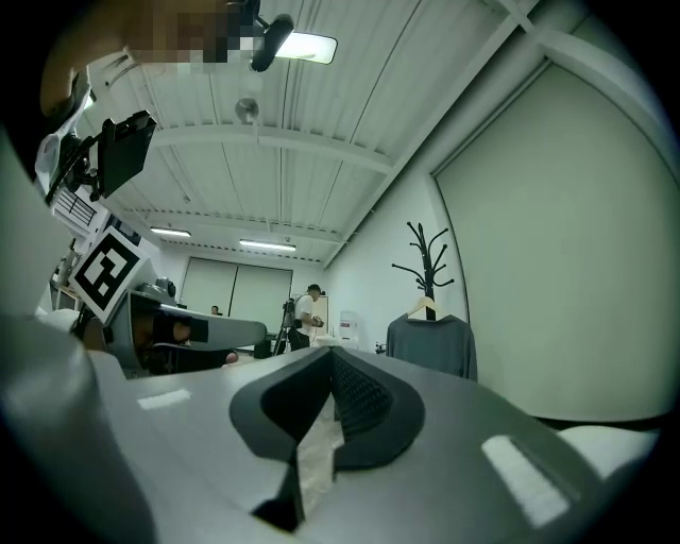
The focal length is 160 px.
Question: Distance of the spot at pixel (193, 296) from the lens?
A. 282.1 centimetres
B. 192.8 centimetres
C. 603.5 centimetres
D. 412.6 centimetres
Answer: D

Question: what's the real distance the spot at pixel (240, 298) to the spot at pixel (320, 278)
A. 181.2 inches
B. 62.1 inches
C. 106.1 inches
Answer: C

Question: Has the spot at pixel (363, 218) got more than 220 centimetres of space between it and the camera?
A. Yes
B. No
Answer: A

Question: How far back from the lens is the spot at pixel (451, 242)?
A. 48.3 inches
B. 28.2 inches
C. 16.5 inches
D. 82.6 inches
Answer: A

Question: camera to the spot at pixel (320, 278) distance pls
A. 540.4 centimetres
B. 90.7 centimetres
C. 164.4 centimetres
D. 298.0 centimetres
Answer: A

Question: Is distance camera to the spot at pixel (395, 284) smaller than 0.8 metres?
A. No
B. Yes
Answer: A

